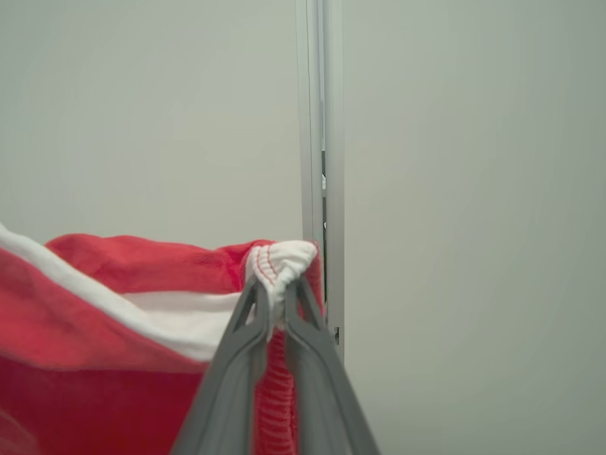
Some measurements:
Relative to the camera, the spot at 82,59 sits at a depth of 65 cm.
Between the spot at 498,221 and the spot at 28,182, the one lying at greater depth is the spot at 28,182.
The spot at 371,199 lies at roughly 57 cm from the camera.
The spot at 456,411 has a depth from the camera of 56 cm.
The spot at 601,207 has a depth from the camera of 50 cm.
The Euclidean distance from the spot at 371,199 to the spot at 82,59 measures 65 cm.
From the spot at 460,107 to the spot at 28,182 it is 90 cm.
